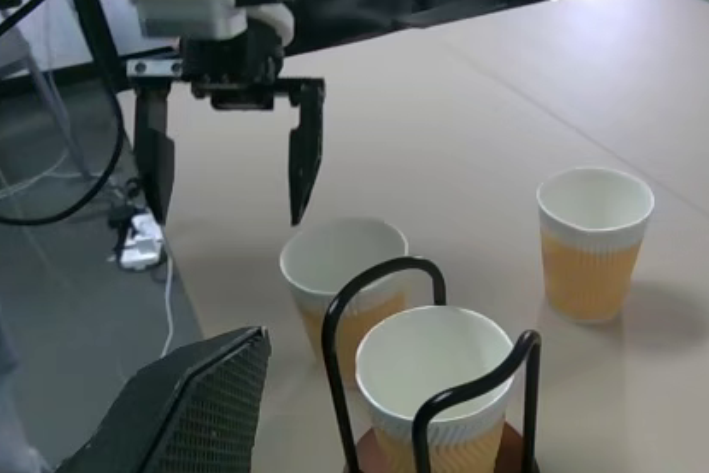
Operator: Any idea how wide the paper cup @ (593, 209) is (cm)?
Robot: approximately 5.9 cm
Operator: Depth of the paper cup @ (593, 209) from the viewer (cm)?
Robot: approximately 44.3 cm
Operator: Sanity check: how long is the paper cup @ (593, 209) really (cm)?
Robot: approximately 9.8 cm
